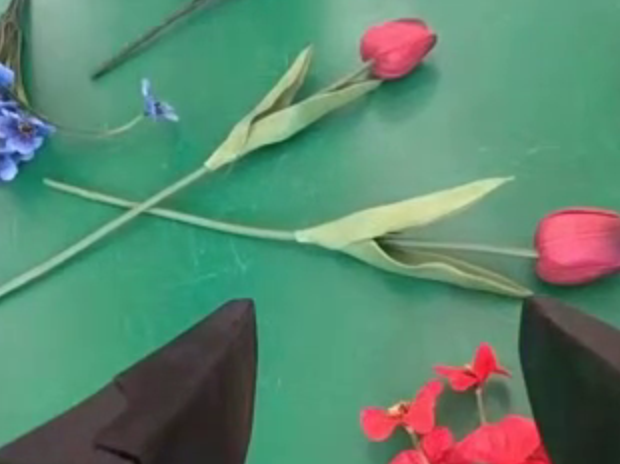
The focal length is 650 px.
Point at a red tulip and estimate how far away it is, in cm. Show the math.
Position in the image: (585, 239)
Edge pixels: (587, 209), (587, 281)
Size in the image = 281 − 209 = 72 px
Actual size ≈ 3.2 cm
Distance = focal length × actual size / size in the image = 650 × 3.2 / 72 = 28.9 cm
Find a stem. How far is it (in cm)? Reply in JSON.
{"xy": [189, 179], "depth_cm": 38.0}
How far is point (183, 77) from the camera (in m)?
0.443
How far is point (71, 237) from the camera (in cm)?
37.7
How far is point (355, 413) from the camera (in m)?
0.285
